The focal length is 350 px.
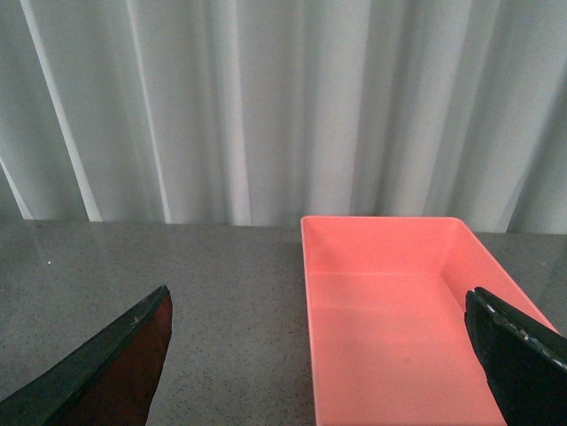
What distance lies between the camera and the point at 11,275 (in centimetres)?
58.2

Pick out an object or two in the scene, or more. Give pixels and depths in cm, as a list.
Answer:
- bin [390, 311]: 50.7 cm

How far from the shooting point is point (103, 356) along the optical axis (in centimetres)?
7.1

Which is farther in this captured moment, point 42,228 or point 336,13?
point 42,228

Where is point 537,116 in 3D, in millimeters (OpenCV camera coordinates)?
(424, -168, 582)

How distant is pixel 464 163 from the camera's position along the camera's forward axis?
683 mm

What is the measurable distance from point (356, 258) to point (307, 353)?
0.619ft

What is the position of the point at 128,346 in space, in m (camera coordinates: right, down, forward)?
(-0.034, 0.028, 0.076)

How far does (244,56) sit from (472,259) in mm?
458

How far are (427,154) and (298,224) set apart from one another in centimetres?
29.0

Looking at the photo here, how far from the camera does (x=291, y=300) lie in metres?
0.529

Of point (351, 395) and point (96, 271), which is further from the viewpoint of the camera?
point (96, 271)

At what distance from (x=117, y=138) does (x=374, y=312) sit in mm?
560

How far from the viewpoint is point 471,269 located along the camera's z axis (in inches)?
19.56

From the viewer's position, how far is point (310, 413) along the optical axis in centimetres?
37.8

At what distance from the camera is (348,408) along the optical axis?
1.251 ft

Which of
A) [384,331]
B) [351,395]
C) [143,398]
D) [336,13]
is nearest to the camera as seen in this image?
[143,398]

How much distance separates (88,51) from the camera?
58.5cm
